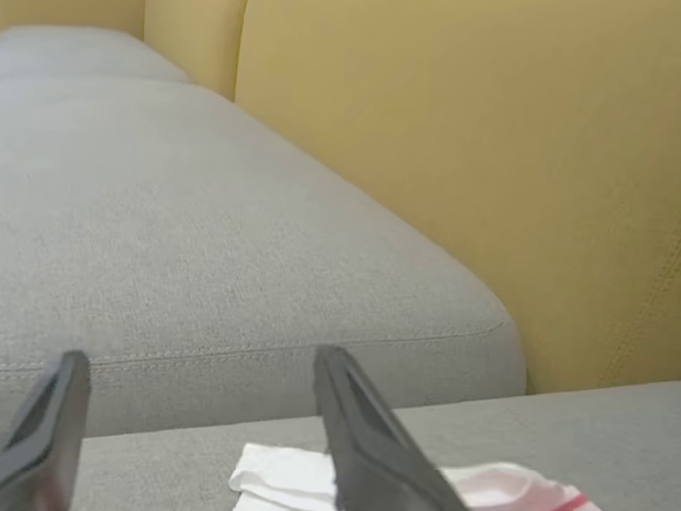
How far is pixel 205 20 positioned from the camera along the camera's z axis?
1.614 meters

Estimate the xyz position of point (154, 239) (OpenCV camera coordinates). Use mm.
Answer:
(-166, -16, 501)

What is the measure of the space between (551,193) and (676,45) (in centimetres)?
15.2

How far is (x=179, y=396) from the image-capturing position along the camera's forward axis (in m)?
0.399

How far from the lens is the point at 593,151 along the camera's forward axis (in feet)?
1.935

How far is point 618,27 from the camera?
0.582 m

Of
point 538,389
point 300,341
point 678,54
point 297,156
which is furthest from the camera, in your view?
point 297,156

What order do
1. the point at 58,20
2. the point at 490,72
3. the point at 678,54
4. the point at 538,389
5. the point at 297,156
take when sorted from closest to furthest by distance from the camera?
the point at 678,54 → the point at 538,389 → the point at 490,72 → the point at 297,156 → the point at 58,20

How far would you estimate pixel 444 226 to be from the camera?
0.749m

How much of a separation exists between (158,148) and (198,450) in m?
0.556

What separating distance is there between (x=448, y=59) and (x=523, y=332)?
13.51 inches

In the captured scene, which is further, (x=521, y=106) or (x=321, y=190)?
(x=321, y=190)

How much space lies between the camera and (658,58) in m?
0.548

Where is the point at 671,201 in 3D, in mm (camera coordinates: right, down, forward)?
(262, -41, 540)

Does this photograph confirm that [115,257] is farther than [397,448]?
Yes

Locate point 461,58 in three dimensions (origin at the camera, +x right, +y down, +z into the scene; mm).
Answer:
(135, -229, 748)

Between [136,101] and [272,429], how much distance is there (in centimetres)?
86.2

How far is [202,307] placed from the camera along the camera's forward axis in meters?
0.441

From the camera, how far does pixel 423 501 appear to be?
7.4 cm

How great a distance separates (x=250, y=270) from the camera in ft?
1.623

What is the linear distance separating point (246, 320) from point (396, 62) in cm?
53.7

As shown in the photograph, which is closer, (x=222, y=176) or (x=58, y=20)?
(x=222, y=176)

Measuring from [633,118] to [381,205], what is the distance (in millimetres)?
301
